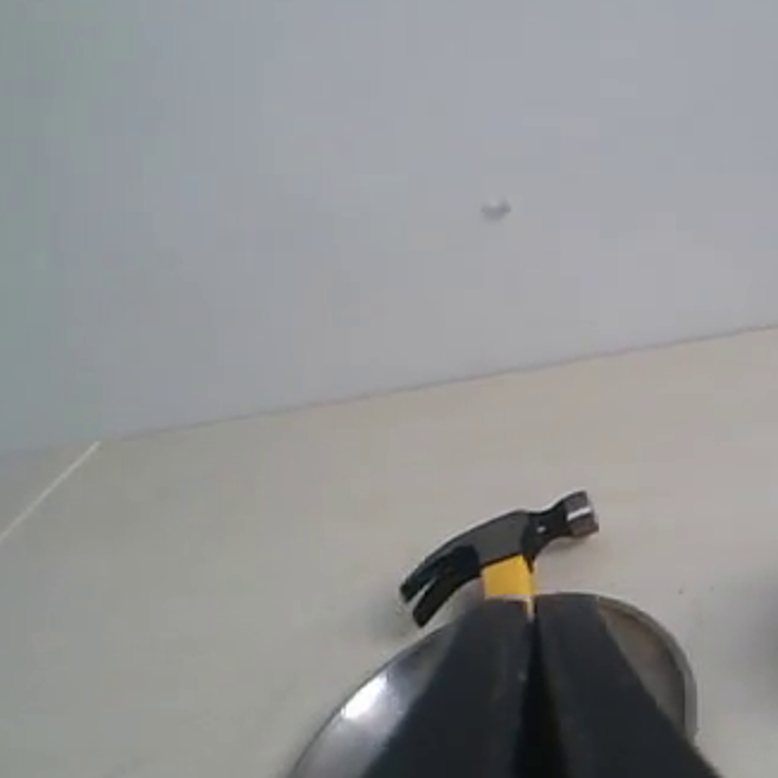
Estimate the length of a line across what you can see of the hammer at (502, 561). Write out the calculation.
True size: about 10.7 cm
Edges: (402, 595), (594, 531)
Apparent size = sqrt((594 - 402)^2 + (595 - 531)^2) = 202 px
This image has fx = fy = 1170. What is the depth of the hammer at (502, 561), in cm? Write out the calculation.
Distance from the camera = focal length * true size / apparent size = 1170 * 10.7 / 202 = 62.0 cm
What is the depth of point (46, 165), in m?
0.871
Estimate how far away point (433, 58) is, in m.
0.703
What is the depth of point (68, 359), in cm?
100.1
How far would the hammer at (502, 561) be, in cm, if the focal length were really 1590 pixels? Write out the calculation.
Distance from the camera = focal length * true size / apparent size = 1590 * 10.7 / 202 = 84.2 cm
